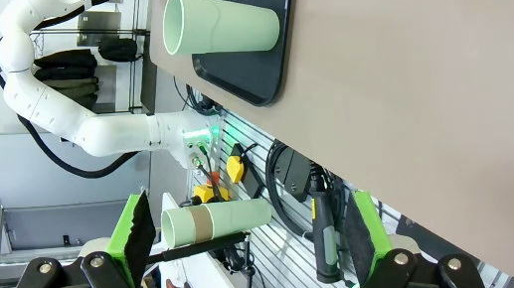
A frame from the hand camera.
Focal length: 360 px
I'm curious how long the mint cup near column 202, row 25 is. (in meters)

0.173 m.

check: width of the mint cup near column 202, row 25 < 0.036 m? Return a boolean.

False

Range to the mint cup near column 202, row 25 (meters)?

0.458 m.

